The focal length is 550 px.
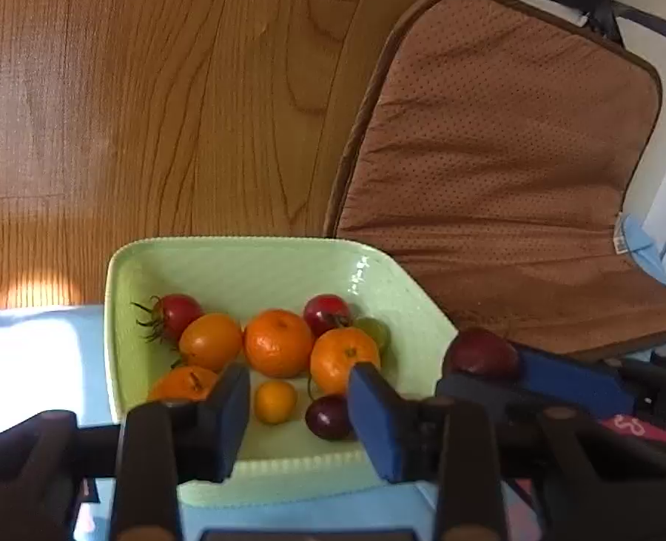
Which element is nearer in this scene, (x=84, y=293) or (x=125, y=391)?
(x=125, y=391)

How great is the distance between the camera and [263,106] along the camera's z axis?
35.3 cm

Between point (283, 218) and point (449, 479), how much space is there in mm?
344

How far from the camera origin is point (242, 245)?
1.083 ft

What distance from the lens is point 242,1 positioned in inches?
11.49

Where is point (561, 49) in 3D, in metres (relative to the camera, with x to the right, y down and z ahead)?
(0.190, -0.179, 0.400)

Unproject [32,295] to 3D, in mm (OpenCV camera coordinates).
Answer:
(-192, 18, 316)

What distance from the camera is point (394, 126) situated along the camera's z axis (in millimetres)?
382

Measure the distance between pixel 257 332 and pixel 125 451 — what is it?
0.207 meters

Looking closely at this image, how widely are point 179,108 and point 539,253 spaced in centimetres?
35.0

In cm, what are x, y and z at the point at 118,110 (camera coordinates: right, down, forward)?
(-13.1, -9.8, 31.0)

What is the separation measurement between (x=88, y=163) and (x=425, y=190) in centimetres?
25.0

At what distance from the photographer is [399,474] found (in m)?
0.107

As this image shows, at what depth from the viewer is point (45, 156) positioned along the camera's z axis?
1.005ft

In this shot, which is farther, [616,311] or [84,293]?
[616,311]

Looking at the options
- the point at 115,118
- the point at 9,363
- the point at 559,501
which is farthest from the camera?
the point at 115,118

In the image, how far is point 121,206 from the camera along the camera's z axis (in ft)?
1.151

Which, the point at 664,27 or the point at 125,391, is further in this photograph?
the point at 664,27

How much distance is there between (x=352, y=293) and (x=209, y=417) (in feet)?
0.817

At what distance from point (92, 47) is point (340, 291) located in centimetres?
21.5

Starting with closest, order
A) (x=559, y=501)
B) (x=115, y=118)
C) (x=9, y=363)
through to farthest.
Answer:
(x=559, y=501) < (x=9, y=363) < (x=115, y=118)

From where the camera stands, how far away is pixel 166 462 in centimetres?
8.1

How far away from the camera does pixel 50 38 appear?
0.258 meters
